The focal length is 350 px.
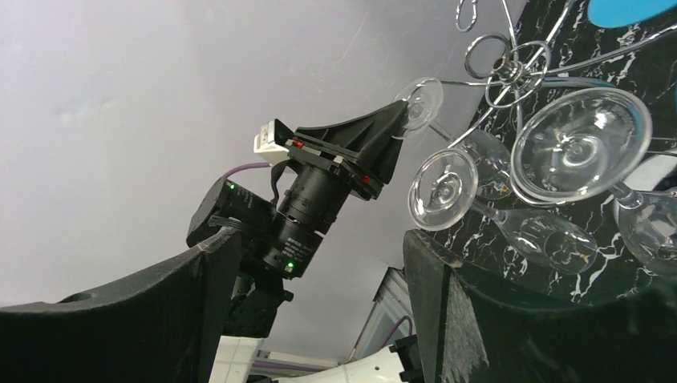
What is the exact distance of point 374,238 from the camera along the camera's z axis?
2.655ft

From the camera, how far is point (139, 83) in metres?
0.588

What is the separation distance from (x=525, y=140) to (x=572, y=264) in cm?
36.9

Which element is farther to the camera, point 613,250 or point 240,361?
point 613,250

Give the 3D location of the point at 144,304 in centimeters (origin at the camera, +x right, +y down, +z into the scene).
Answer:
(-4.1, 2.4, 7.3)

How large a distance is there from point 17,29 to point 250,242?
53.4 centimetres

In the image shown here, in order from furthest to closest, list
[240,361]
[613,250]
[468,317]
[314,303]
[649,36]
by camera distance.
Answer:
[314,303], [649,36], [613,250], [240,361], [468,317]

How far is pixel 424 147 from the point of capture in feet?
2.573

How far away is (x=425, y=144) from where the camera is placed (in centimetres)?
78.2

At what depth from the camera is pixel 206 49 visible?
1.977ft

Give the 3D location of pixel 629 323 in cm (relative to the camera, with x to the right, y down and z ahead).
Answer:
(3.3, 1.5, 3.9)

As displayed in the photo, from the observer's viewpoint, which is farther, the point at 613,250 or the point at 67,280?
the point at 67,280

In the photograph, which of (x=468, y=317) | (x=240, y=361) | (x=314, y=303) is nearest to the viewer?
(x=468, y=317)

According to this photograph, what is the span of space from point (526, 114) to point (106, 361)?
0.732m

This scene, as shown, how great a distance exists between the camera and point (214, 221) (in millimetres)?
301

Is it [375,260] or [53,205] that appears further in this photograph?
[375,260]

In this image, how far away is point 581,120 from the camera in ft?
0.641

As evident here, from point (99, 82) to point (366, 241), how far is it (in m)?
0.595

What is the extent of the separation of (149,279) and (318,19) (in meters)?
0.651

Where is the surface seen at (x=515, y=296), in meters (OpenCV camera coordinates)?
(0.037, 0.022, 0.072)

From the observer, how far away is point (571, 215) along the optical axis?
0.516 m

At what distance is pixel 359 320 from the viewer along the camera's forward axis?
862 mm
